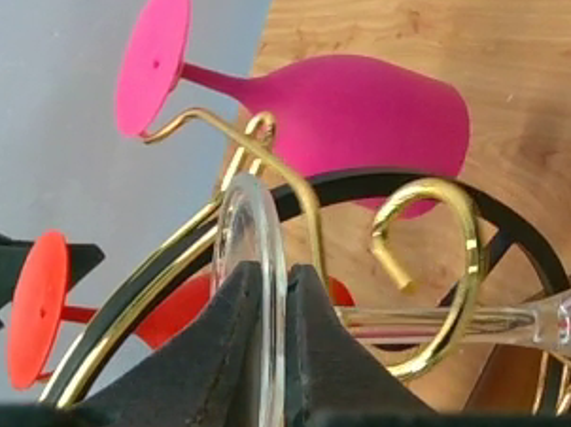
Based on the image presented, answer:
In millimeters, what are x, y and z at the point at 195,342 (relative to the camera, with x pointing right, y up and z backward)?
(-12, -17, -100)

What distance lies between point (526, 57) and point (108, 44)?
0.515 meters

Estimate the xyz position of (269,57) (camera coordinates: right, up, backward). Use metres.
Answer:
(-0.018, 0.177, -0.828)

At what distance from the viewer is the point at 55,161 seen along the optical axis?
0.848 meters

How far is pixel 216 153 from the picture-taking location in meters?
0.937

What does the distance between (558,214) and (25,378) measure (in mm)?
313

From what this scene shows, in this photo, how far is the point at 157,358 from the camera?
0.095m

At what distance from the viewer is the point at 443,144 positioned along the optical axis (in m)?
0.382

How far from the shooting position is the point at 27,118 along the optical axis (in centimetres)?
82.3

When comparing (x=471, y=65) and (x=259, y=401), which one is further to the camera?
(x=471, y=65)

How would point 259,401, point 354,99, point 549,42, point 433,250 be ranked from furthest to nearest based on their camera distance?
point 433,250 → point 549,42 → point 354,99 → point 259,401

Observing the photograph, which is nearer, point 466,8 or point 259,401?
point 259,401

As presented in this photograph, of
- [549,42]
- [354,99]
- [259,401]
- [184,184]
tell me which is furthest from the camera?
[184,184]

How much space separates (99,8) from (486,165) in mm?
517

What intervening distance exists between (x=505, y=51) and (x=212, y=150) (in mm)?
489

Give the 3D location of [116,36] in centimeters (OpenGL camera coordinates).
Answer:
(-19.4, 20.4, -84.5)

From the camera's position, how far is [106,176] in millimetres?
878

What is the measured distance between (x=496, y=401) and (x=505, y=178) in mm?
145

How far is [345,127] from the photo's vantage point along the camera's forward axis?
36.6 cm

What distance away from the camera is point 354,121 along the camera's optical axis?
1.206ft

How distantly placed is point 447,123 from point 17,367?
0.800ft

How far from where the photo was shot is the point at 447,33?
570 mm

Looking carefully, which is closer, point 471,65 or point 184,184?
point 471,65
